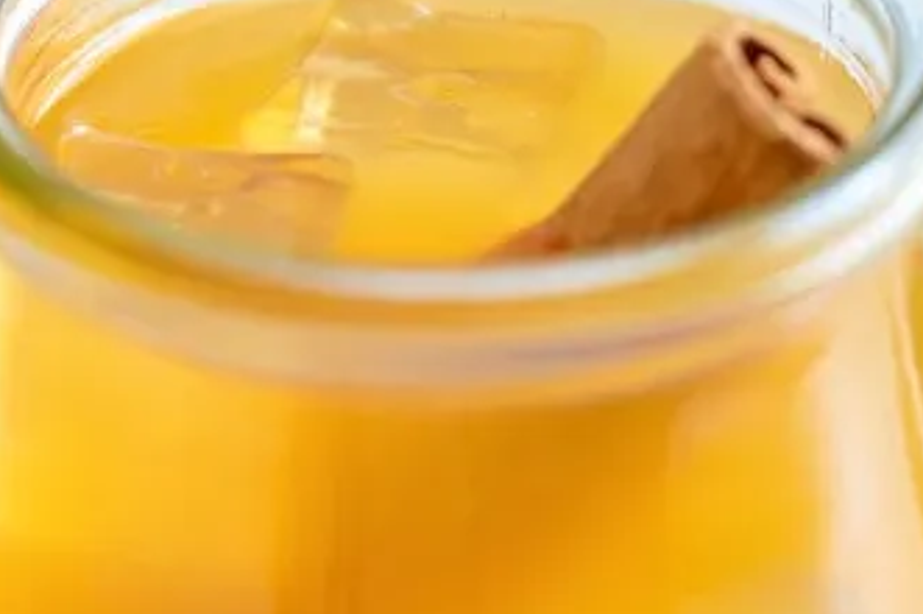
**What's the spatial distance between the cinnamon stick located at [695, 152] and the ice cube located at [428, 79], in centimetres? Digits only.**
3.2

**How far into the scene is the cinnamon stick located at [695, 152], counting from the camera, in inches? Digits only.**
14.4

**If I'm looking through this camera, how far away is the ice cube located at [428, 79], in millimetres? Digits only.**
391

